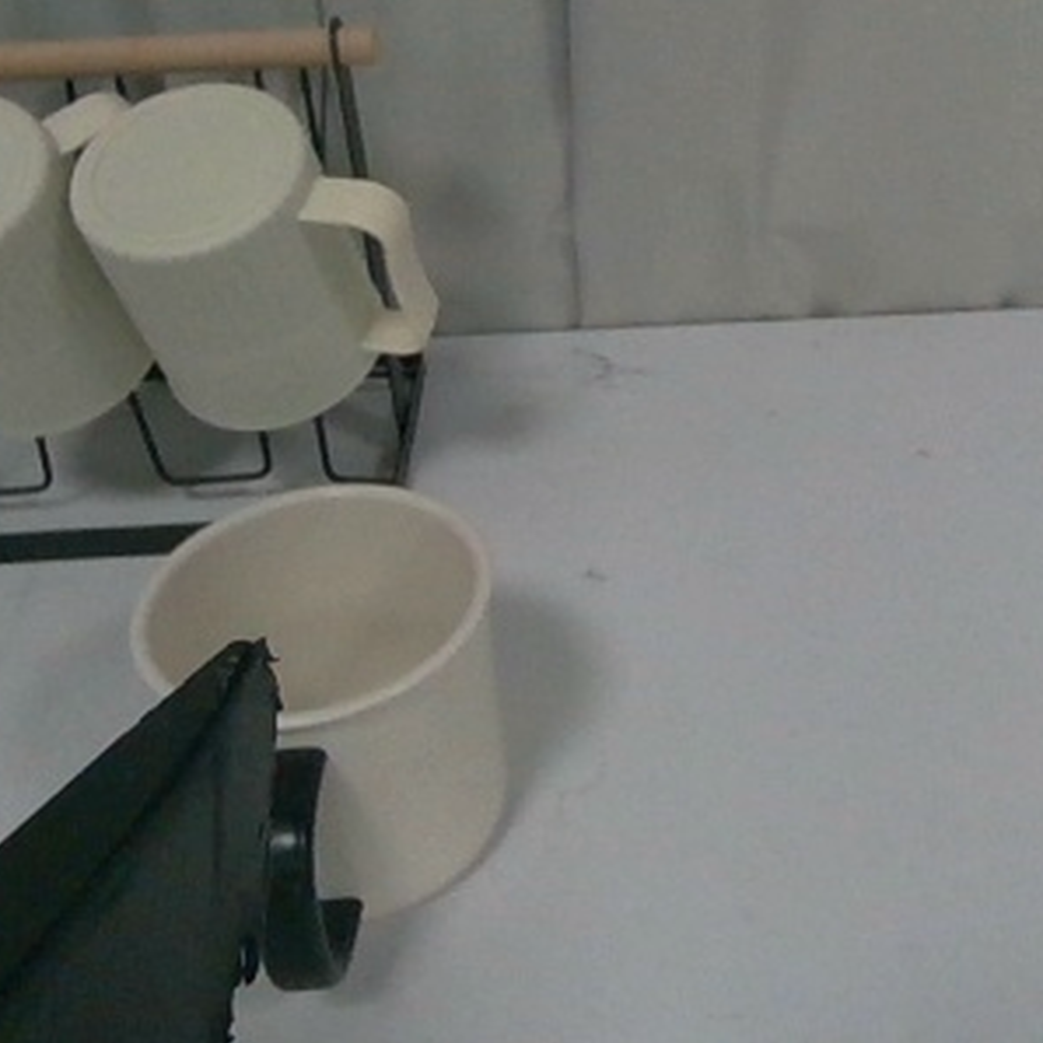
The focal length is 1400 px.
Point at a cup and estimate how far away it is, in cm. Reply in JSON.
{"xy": [362, 582], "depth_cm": 43.0}
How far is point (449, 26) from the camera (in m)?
0.551
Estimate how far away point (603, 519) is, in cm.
53.7
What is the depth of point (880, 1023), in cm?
35.4
